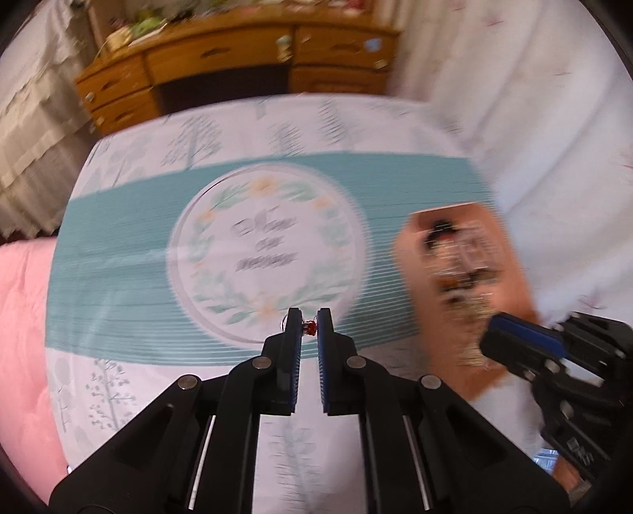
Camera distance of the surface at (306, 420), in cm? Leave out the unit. 17.0
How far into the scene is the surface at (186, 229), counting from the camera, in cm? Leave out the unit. 23.7
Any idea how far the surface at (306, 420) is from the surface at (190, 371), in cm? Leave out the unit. 11.1
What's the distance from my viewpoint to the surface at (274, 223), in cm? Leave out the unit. 24.7
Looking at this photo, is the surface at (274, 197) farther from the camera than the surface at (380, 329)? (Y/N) Y.
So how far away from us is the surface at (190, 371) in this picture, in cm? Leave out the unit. 17.9
